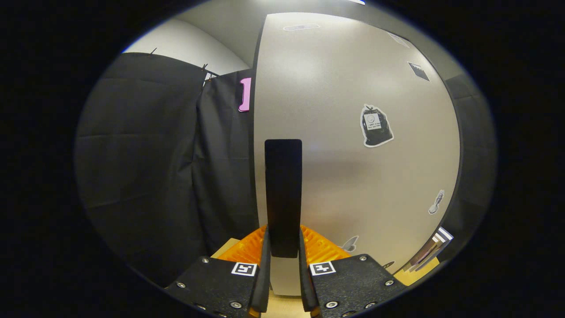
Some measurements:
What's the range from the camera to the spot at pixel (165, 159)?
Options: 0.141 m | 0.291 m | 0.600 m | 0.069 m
0.600 m
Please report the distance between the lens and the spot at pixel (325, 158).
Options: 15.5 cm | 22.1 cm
15.5 cm
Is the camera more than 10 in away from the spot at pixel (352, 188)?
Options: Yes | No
No
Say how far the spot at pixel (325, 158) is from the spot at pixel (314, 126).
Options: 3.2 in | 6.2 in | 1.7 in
1.7 in
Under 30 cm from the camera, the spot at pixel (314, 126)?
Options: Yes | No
Yes
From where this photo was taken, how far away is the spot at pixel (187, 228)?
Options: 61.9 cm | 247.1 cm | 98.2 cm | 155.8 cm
61.9 cm
